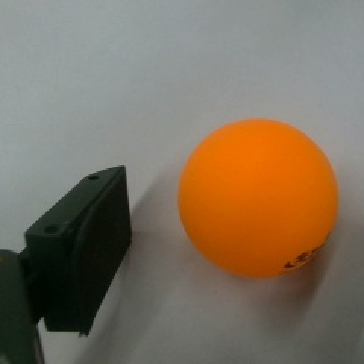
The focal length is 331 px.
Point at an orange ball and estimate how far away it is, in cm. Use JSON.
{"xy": [258, 199], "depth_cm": 6.8}
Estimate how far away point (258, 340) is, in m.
0.088
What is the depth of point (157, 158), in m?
0.115
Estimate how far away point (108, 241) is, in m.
0.076
